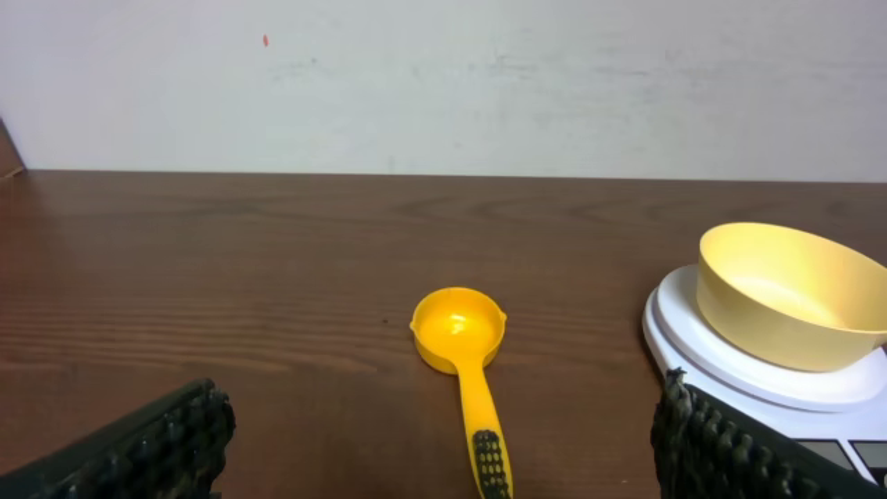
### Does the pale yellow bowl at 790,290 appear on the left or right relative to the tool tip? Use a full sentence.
Aligning the TCP with the pale yellow bowl at 790,290 requires a shift to the right.

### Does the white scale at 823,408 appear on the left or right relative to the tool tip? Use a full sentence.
Aligning the TCP with the white scale at 823,408 requires a shift to the right.

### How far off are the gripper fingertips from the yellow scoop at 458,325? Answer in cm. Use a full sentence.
The yellow scoop at 458,325 sits 25.6 cm from the gripper's fingertips.

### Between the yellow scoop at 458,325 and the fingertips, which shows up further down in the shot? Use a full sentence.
The fingertips are further down in the shot.

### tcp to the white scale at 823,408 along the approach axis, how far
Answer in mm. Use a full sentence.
Counting only the direction the gripper points, the white scale at 823,408 is ahead of the jaw tips by 123 mm.

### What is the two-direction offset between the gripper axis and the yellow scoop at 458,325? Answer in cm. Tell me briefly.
Go 0.9 cm right and 13.4 cm down.

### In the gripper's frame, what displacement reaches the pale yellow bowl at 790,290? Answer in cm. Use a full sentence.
Move the gripper 25.3 cm right, 9.8 cm down and 21.1 cm forward.

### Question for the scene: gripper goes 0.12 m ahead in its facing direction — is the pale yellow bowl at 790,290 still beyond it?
Yep

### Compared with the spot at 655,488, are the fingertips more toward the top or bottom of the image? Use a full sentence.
The fingertips are nearer the top of the image than the spot at 655,488.

